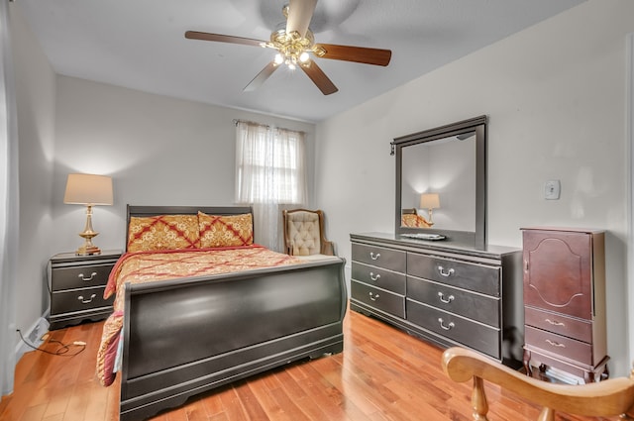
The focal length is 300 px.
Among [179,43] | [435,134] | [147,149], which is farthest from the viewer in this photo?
[147,149]

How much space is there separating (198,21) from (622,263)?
339cm

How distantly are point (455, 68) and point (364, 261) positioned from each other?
2.16 metres

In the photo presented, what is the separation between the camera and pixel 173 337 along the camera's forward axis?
1.78 metres

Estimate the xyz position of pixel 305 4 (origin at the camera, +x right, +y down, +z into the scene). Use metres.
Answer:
(-0.06, -1.12, 1.61)

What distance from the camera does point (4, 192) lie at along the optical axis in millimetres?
1731

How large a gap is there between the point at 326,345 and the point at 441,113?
97.8 inches

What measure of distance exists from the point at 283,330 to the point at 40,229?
257 cm

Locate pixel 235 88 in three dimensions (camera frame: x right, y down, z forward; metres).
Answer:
(-0.98, -1.46, 3.55)

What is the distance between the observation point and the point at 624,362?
6.21 ft

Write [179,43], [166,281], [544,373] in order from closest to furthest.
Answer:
[166,281], [544,373], [179,43]

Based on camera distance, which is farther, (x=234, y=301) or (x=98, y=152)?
(x=98, y=152)

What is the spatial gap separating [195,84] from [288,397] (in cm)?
331

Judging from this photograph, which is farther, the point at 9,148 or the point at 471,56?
the point at 471,56

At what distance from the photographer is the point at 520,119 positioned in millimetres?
2420

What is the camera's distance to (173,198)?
3.88 meters

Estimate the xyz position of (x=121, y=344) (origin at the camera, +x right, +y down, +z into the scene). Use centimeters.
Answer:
(-108, 74, 164)

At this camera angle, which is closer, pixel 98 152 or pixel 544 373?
pixel 544 373

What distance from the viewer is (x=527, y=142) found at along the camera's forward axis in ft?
7.80

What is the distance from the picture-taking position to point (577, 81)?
6.94 feet

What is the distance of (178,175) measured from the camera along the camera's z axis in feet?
12.9

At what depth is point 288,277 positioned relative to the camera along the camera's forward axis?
7.39ft

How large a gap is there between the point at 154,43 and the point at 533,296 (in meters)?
3.59
